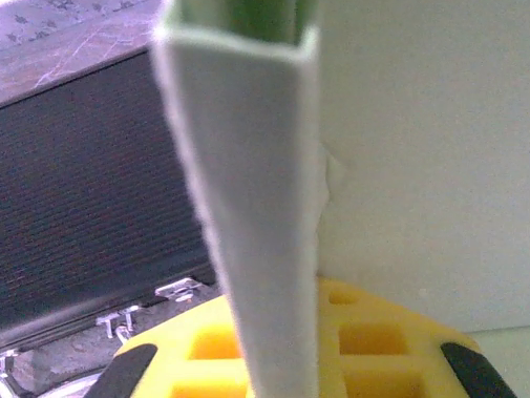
Left or right: which way must the jaws travel to line up with the black case at (65, 230)?
left
Where is the paper box at (254, 210) vertically relative to where my hand is pointing, in the wrist camera image, in centimeters? No need to be exact.
5cm up
Along the approach direction, how far is the black case at (65, 230) past the fingertips, in centimeters? No need to be exact.
16cm
